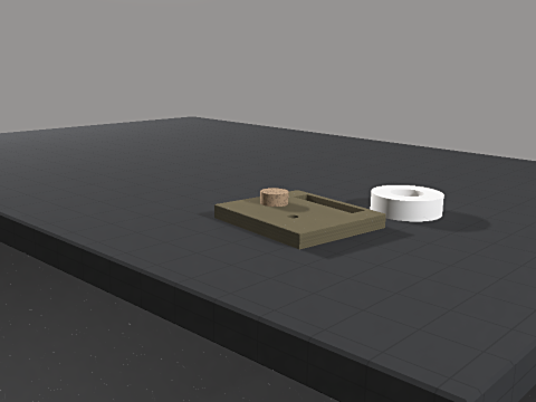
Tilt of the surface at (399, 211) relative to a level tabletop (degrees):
90
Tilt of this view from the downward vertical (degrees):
76
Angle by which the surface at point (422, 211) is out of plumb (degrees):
0
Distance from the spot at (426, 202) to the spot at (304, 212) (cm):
11
